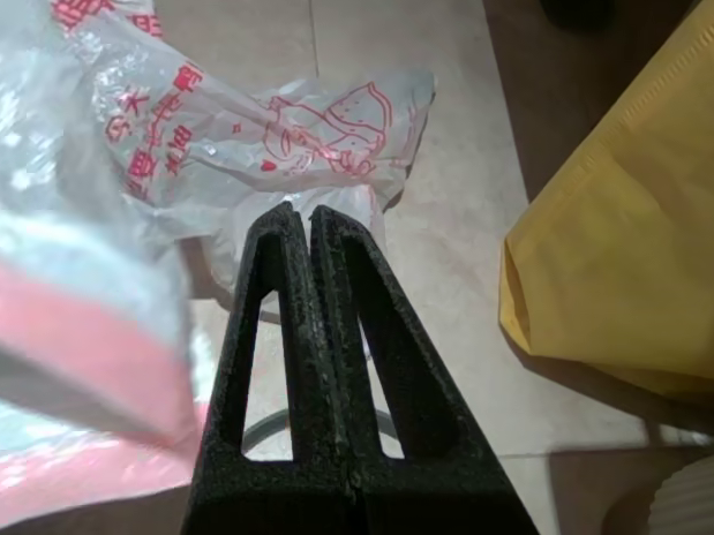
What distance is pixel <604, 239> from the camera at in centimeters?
61.8 centimeters

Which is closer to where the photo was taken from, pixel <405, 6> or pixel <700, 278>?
Pixel <700, 278>

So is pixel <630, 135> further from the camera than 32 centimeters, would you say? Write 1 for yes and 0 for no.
1

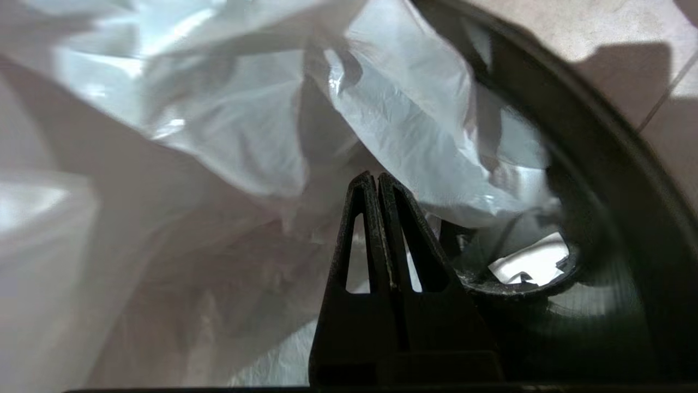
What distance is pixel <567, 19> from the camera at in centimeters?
28.1 centimeters

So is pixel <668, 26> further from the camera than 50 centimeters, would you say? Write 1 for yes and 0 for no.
0

